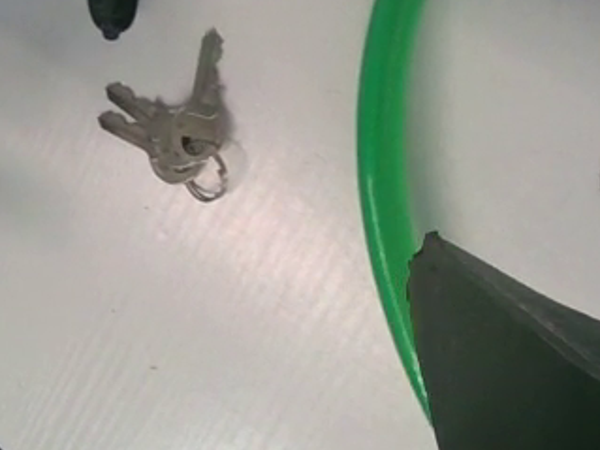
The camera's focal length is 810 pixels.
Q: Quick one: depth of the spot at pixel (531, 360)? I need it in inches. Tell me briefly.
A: Maybe 4.1 inches.
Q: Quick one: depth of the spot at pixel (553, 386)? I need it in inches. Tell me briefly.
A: Maybe 3.9 inches.
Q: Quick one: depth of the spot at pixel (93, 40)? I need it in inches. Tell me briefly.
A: Maybe 10.2 inches.
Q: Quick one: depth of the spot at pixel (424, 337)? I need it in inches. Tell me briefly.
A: Maybe 5.7 inches.
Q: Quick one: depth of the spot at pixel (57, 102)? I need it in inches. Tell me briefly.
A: Maybe 10.7 inches.
